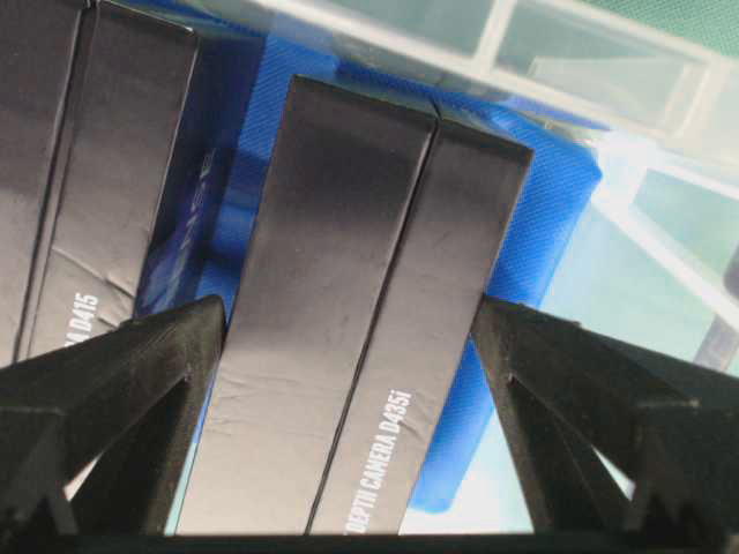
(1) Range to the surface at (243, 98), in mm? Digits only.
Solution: 226
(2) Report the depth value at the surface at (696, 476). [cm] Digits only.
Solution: 7.8
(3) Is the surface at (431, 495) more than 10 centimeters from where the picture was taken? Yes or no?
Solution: Yes.
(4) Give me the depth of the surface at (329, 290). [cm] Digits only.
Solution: 15.1
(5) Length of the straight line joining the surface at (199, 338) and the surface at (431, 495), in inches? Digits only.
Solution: 6.2
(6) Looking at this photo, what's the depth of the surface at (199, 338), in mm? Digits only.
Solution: 132
